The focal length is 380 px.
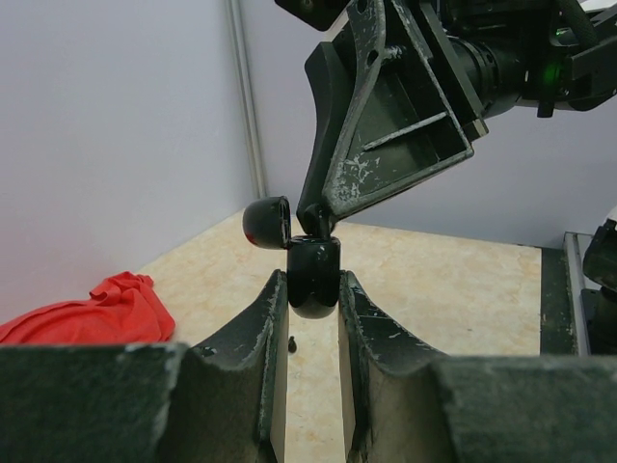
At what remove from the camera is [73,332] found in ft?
1.504

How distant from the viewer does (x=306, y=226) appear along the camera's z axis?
161 mm

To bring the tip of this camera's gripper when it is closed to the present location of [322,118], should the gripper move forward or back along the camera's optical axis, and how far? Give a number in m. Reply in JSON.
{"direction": "forward", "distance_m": 0.057}

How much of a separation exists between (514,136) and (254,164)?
2.034 ft

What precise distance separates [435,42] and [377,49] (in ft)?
0.114

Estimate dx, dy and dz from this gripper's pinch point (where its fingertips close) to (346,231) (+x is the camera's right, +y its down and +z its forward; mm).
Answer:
(72, -22, 688)

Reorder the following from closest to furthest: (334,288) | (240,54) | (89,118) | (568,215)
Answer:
(334,288) → (89,118) → (568,215) → (240,54)

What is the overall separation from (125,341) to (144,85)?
48.7 centimetres

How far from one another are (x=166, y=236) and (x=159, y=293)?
0.584 ft

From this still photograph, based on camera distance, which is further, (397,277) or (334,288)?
(397,277)

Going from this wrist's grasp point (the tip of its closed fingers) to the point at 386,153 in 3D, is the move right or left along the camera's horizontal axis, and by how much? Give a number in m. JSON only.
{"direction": "right", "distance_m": 0.032}

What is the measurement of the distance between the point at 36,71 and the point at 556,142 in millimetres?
867

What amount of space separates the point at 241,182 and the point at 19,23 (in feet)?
1.795

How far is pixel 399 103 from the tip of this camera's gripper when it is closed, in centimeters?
10.0

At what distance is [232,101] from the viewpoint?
3.017 ft

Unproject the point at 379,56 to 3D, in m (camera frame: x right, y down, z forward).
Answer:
(0.031, -0.083, 0.178)

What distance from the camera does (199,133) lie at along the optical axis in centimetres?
84.3

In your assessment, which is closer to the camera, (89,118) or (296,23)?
(89,118)

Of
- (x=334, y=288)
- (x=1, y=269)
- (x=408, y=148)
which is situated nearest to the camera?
(x=334, y=288)

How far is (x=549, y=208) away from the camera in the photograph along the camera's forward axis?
2.392 feet

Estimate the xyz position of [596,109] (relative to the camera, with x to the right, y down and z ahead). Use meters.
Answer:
(0.481, -0.209, 0.634)

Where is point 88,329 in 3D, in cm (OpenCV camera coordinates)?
(-28.1, 12.1, 46.5)

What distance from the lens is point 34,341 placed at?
447 millimetres

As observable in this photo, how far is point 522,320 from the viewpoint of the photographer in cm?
52.6

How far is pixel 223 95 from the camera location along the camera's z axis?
0.888 metres

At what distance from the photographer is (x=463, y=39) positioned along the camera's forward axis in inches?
9.54

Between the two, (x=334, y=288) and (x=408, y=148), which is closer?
(x=334, y=288)
